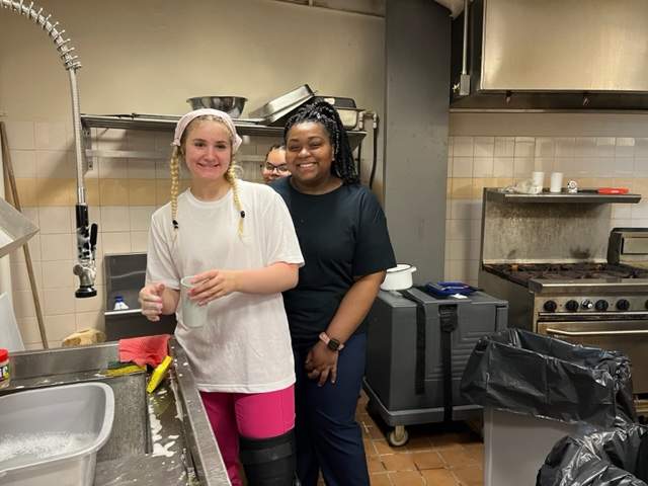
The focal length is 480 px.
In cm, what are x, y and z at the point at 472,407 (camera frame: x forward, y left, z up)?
(235, -73, -81)

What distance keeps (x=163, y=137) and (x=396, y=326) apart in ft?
5.56

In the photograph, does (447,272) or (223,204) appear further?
(447,272)

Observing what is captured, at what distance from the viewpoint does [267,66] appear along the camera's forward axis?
2.88 meters

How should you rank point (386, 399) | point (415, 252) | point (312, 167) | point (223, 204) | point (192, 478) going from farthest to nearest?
1. point (415, 252)
2. point (386, 399)
3. point (312, 167)
4. point (223, 204)
5. point (192, 478)

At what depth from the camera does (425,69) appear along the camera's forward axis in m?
2.68

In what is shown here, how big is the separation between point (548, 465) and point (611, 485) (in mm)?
179

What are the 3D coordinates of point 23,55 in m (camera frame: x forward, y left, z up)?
(2.53, 1.58, 0.99)

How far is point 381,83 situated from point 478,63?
76cm

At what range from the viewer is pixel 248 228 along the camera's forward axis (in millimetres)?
1234

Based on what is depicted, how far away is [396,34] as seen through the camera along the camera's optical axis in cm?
263

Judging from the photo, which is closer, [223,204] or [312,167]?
[223,204]

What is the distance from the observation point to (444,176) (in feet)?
9.16

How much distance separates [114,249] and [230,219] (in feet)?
5.92

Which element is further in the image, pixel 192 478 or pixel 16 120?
pixel 16 120

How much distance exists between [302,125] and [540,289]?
4.93 ft

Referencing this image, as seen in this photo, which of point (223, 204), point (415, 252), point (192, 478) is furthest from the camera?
point (415, 252)

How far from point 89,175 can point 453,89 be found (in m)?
2.11

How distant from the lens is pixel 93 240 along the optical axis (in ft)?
3.66

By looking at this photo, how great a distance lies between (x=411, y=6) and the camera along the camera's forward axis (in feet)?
8.62

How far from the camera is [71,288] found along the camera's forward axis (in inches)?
107

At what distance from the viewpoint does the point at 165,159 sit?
9.12 feet

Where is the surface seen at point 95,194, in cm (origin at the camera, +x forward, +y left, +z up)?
(269, 128, 27)
